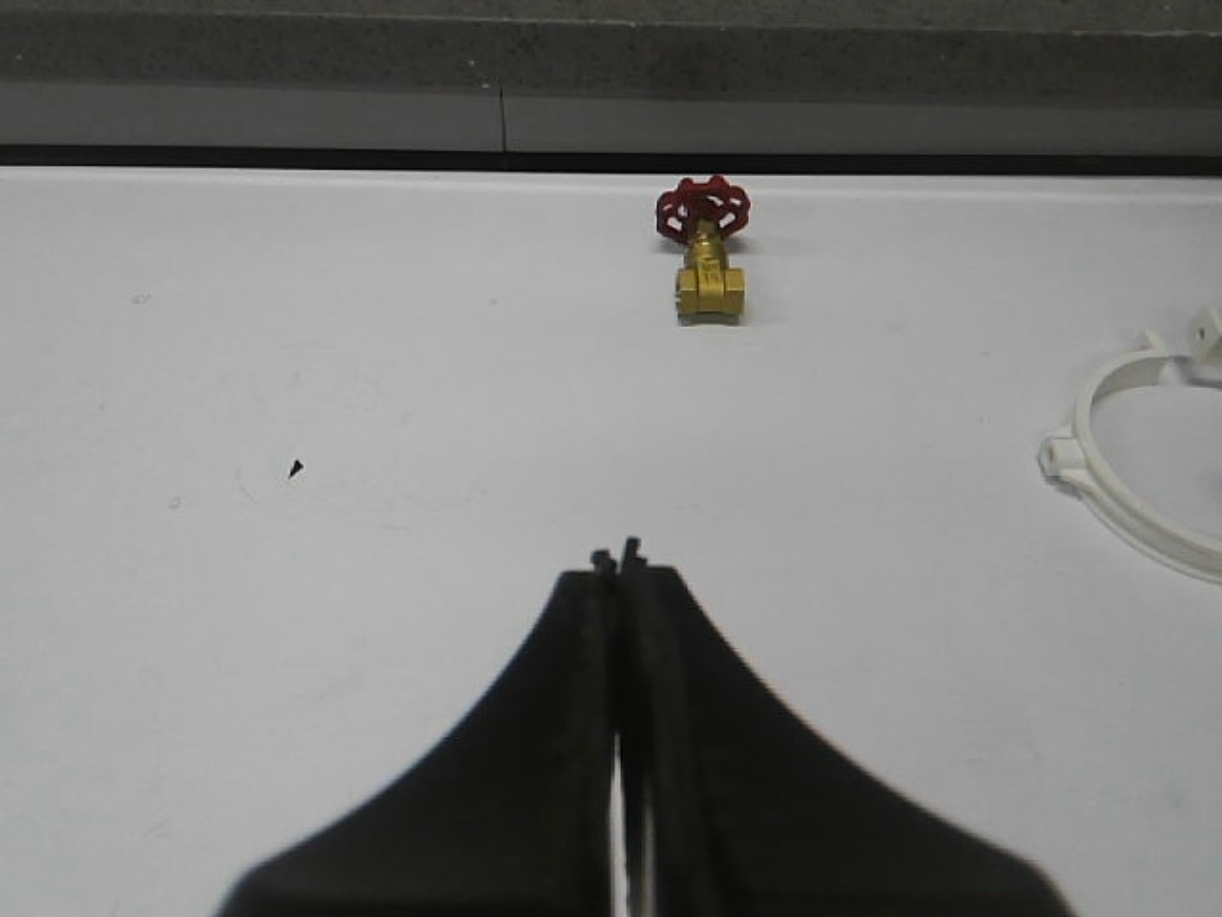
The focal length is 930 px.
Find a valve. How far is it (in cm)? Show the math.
Location: (701, 214)
Edge pixels: (703, 182), (703, 321)
Size in pixels = 321 - 182 = 139 px
Actual size ≈ 7.3 cm
Distance from the camera = focal length × actual size / size in pixels = 930 × 7.3 / 139 = 48.8 cm
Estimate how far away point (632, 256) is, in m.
0.522
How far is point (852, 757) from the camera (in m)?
0.338
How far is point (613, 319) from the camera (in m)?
0.489
